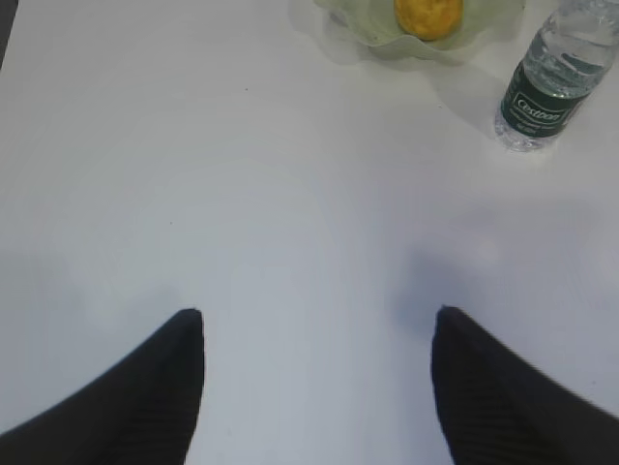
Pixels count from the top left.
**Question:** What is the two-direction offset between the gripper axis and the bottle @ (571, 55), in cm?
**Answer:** It's 18.4 cm right and 5.7 cm up in the gripper's frame.

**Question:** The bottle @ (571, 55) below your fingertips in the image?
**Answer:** No.

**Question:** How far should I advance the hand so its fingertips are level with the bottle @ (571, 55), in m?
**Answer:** 0.264 m forward.

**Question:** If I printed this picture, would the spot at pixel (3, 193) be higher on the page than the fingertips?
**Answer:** Yes.

